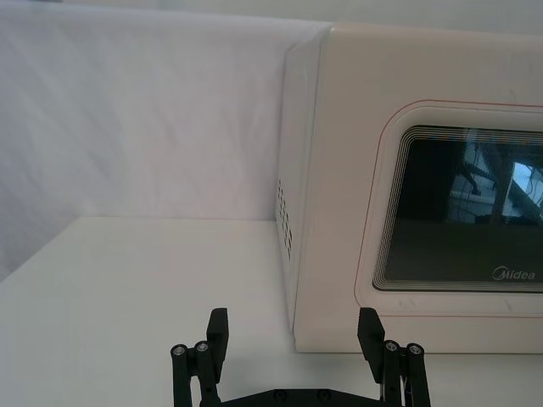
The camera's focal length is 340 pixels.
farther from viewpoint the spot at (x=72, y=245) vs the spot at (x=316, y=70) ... the spot at (x=72, y=245)
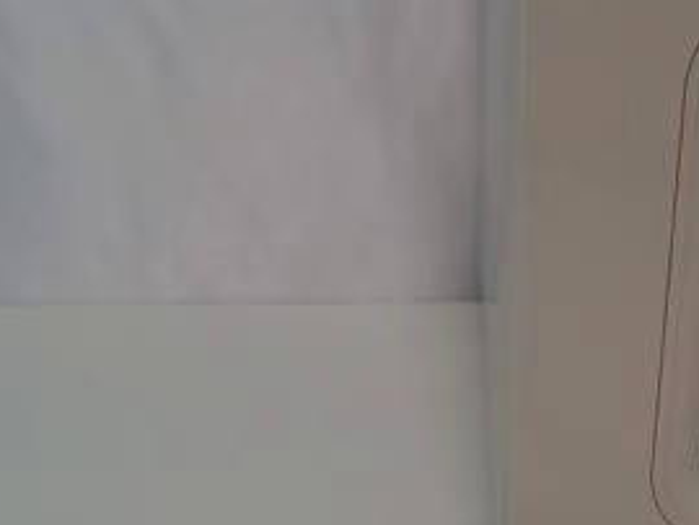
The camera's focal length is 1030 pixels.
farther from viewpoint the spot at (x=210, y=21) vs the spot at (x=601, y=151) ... the spot at (x=210, y=21)
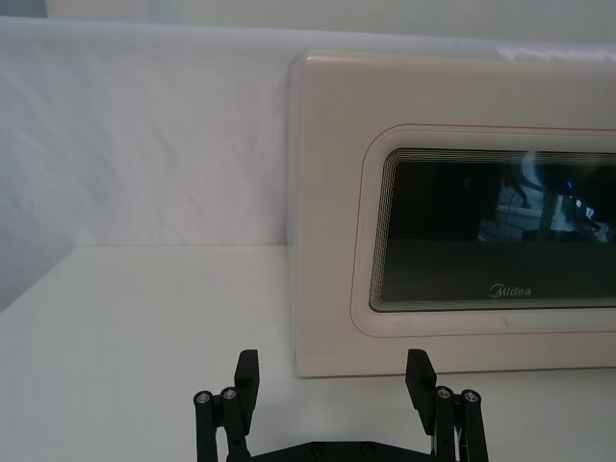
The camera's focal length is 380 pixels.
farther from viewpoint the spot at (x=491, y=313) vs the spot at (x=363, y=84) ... the spot at (x=491, y=313)
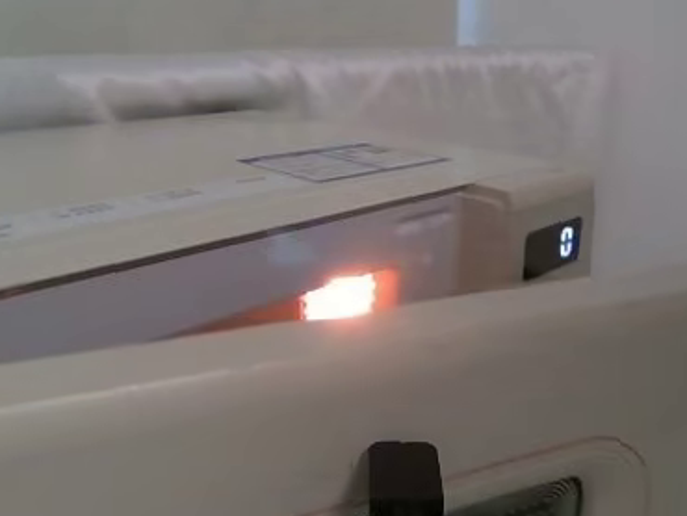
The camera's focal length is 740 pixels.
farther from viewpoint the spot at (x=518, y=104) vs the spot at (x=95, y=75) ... the spot at (x=518, y=104)
